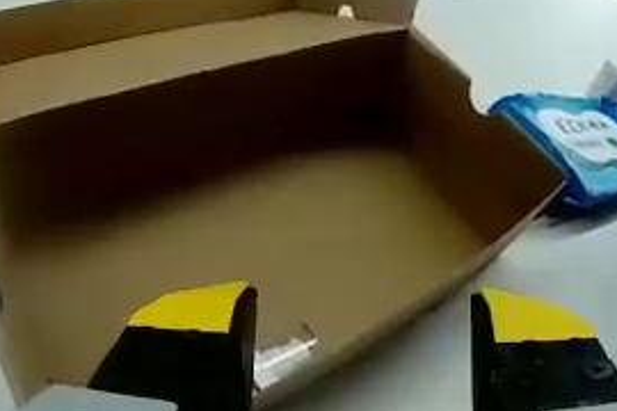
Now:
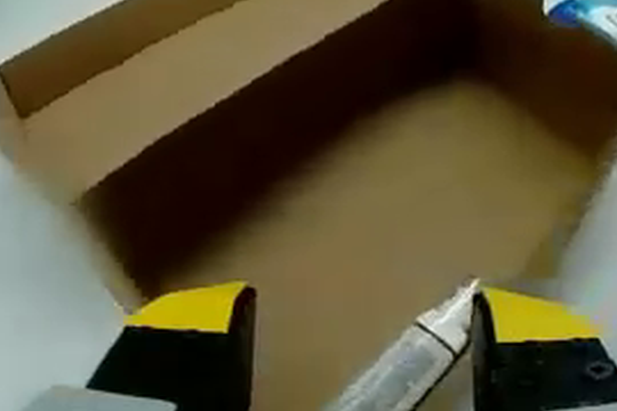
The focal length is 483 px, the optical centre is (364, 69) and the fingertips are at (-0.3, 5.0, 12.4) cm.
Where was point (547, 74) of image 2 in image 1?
[458, 158]
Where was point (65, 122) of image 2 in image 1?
[1, 80]
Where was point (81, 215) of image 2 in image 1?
out of view
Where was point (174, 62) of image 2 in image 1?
[110, 57]
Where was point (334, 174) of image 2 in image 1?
[221, 203]
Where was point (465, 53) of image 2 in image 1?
[390, 124]
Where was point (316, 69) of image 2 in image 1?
[221, 94]
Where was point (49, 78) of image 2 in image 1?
[7, 42]
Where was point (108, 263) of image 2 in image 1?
out of view
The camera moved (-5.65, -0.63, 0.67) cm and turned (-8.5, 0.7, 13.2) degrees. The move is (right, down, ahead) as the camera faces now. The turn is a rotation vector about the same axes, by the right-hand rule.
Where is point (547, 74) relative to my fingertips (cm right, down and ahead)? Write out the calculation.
Match in image 1: (458, 158)
Lens distortion: small
Corrected for the turn = (458, 158) rotated by (8.5, -0.7, -13.2) degrees = (460, 63)
Shift in x = 460 - 547 = -87 px
Pixels from centre = 460 - 364 = 96 px
Depth = (focal length * move right - pixels from centre * move ahead) / shift = (483 * (-5.65) - 96 * 0.67) / (-87) = (-2728.95 - 64.32) / (-87) = -2793.27 / (-87) = 32.1 cm
Right of the camera ~ 12.8 cm
Down from the camera ~ 0.3 cm
From the fingertips = (right, down, depth) - fingertips = (12.8, 0.3, 32.1) - (-0.3, 5.0, 12.4) = (13.1, -4.7, 19.7) cm
Between the fingers? no
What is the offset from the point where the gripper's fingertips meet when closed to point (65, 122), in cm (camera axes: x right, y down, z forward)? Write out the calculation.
Match in image 1: (1, 80)
Lens distortion: too large to triangulate
Depth ~ 23.3 cm
Right of the camera ~ -16.9 cm
Down from the camera ~ 2.9 cm
From the fingertips = (right, down, depth) - fingertips = (-16.9, 2.9, 23.3) - (-0.3, 5.0, 12.4) = (-16.6, -2.1, 10.9) cm
Between the fingers? no
